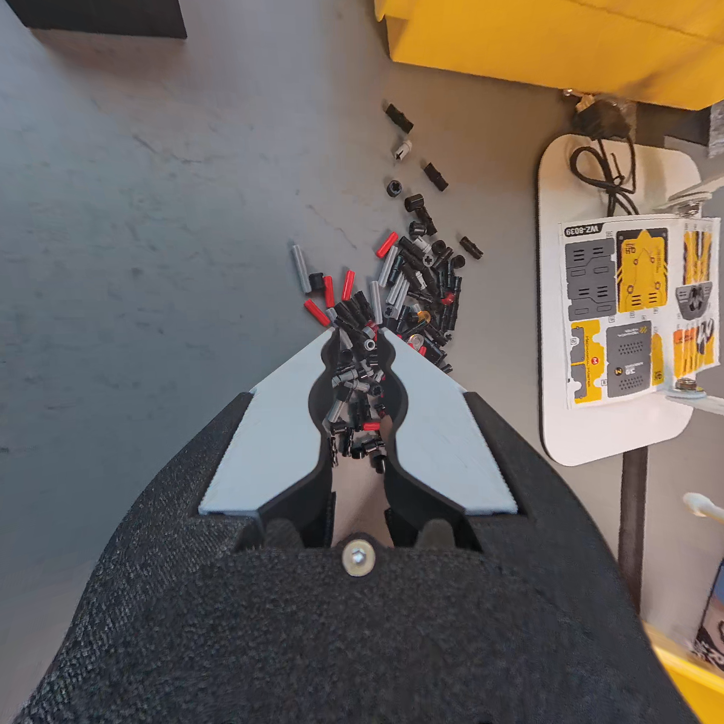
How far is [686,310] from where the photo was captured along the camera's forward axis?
241 millimetres

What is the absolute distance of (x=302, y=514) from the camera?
7.1 centimetres

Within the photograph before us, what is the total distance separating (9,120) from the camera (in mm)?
117

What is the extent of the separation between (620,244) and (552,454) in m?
0.152

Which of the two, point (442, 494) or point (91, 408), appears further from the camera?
point (91, 408)

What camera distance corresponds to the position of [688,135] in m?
0.241

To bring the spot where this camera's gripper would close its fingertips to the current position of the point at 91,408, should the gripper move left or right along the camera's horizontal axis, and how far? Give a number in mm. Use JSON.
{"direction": "left", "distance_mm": 118}

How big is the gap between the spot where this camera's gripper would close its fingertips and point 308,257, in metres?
0.048

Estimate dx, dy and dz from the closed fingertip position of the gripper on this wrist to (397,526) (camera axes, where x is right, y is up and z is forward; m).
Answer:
(0.021, -0.113, 0.030)

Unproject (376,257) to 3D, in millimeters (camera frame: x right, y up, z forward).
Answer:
(8, 58, 168)

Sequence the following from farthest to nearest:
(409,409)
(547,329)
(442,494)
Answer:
(547,329), (409,409), (442,494)

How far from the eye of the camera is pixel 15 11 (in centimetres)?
11.0

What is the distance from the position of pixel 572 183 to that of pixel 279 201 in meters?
0.192

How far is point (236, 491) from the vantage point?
0.066 m

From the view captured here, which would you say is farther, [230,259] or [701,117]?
[701,117]

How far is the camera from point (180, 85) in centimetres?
13.4

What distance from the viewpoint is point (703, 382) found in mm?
272

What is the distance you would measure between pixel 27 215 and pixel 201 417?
0.105 metres

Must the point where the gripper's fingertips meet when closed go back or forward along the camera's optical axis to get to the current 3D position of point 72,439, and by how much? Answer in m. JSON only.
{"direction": "back", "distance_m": 0.021}

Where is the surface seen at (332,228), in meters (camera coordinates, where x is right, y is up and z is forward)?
(-0.016, 0.070, 0.160)

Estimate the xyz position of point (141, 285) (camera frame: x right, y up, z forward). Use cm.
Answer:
(-9.8, 3.4, 13.5)

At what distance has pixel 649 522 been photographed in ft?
0.863

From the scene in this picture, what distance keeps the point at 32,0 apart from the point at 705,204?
42.9cm

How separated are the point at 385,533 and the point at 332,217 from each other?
0.183 m

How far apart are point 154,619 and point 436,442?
6.2 centimetres

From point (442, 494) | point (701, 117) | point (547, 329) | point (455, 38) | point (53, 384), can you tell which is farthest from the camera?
point (701, 117)

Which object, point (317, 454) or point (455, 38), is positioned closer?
point (317, 454)
